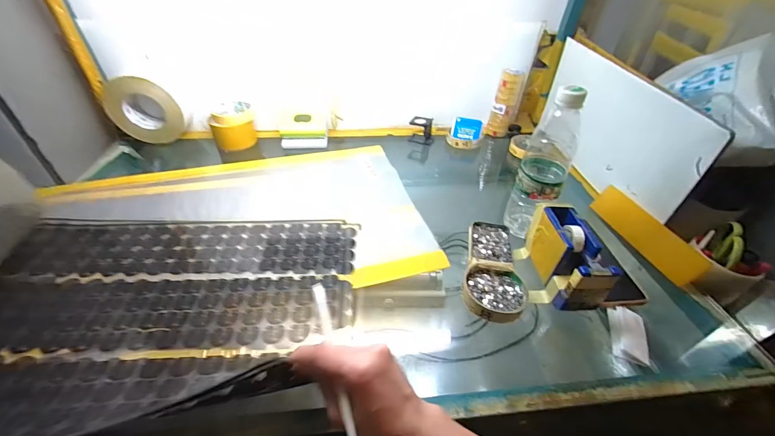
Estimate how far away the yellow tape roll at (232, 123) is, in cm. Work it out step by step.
Edges: (232, 101), (232, 151)
Actual size ≈ 11.1 cm
Size in pixels = 151 − 101 = 50 px
Focal length ≈ 330 px
Distance = focal length × actual size / size in pixels = 330 × 11.1 / 50 = 73.3 cm
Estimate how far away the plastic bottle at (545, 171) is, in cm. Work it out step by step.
Edges: (573, 84), (519, 238)
Actual size ≈ 23.1 cm
Size in pixels = √((573 − 519)² + (238 − 84)²) = 163 px
Distance = focal length × actual size / size in pixels = 330 × 23.1 / 163 = 46.8 cm
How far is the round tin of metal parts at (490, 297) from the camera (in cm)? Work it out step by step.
Edges: (462, 295), (527, 295)
Actual size ≈ 8.4 cm
Size in pixels = 527 − 462 = 65 px
Distance = focal length × actual size / size in pixels = 330 × 8.4 / 65 = 42.6 cm
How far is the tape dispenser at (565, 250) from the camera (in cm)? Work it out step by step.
Edges: (571, 206), (571, 311)
Actual size ≈ 13.9 cm
Size in pixels = 311 − 206 = 105 px
Distance = focal length × actual size / size in pixels = 330 × 13.9 / 105 = 43.7 cm
